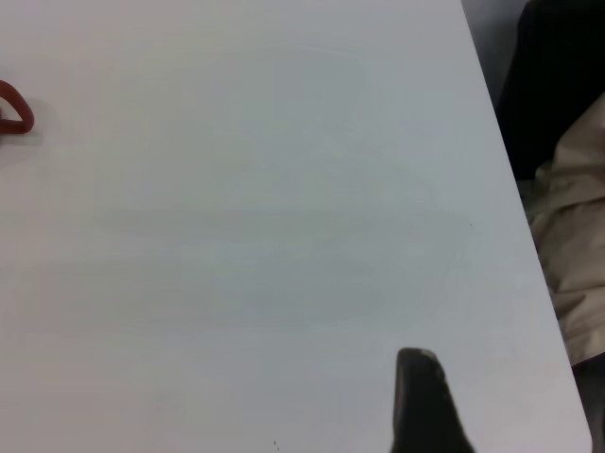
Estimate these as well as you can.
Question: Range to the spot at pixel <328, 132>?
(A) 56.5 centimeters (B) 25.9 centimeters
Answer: (A) 56.5 centimeters

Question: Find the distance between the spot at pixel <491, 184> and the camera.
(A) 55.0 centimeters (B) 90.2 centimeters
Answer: (A) 55.0 centimeters

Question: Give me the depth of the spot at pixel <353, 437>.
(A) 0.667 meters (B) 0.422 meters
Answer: (B) 0.422 meters

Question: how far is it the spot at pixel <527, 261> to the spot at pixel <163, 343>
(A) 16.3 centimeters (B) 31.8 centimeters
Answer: (B) 31.8 centimeters

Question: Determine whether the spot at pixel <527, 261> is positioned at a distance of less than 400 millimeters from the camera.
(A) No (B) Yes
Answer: (A) No

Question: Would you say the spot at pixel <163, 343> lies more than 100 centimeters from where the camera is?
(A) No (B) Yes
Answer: (A) No

